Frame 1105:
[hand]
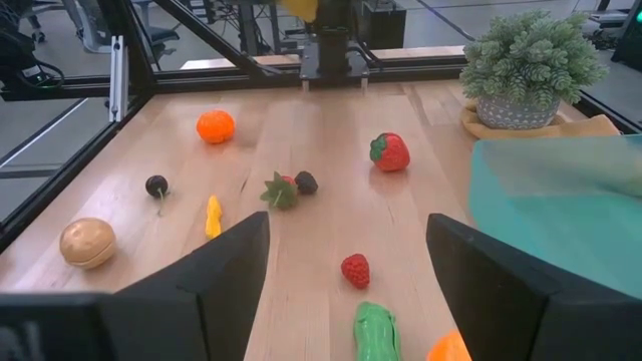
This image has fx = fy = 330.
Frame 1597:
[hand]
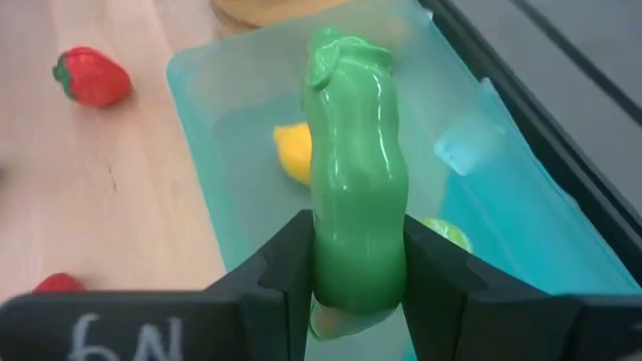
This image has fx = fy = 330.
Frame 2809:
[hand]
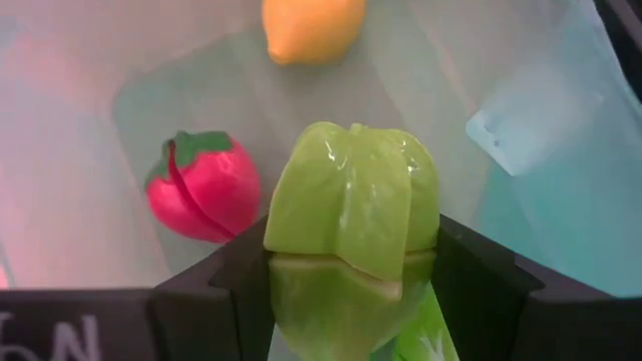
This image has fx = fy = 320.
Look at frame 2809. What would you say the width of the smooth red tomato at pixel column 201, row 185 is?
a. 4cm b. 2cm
a.
